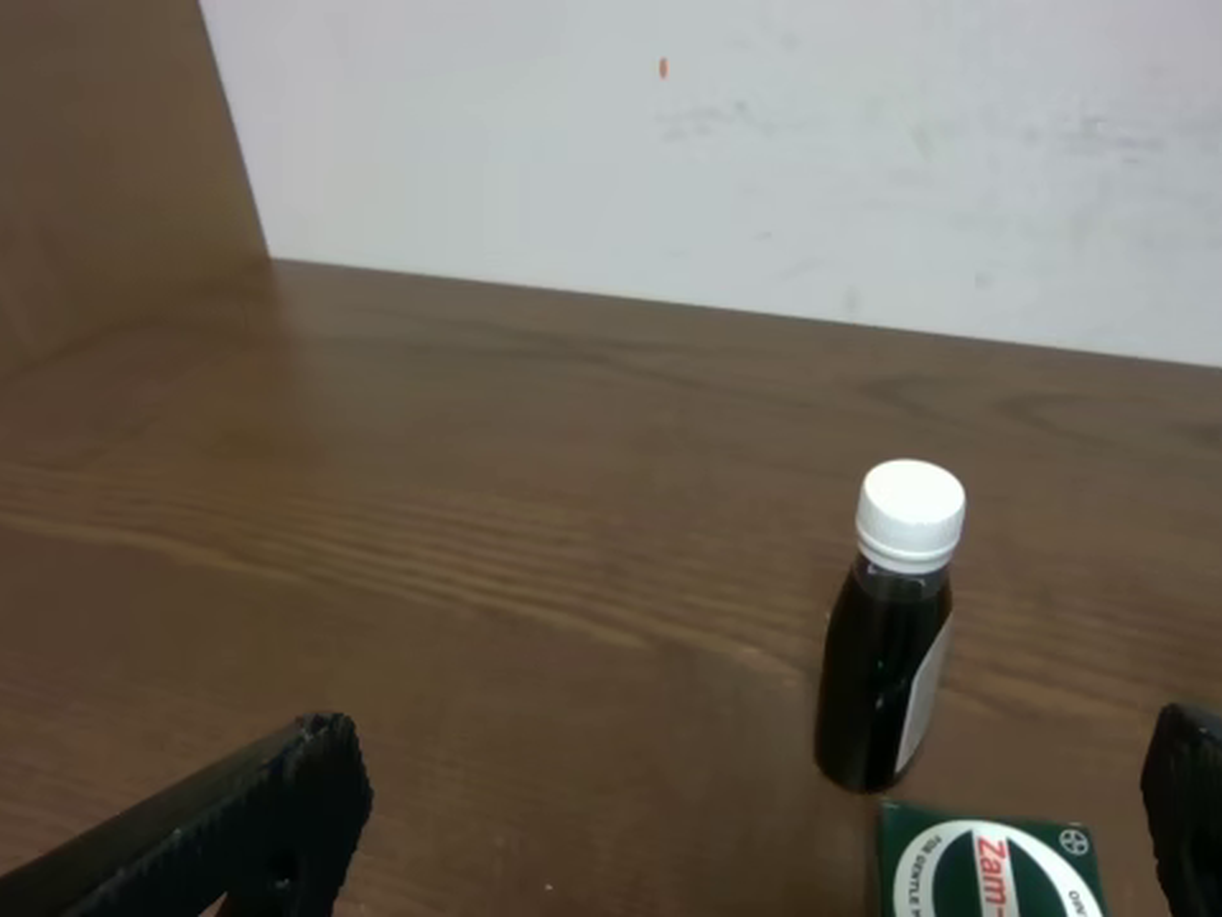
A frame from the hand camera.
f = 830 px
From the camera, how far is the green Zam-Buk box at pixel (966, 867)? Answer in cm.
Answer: 22.8 cm
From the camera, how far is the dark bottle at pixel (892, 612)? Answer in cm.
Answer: 24.3 cm
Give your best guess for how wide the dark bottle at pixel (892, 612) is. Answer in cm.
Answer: 3.5 cm
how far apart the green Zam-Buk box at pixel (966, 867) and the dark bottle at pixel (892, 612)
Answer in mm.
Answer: 72 mm
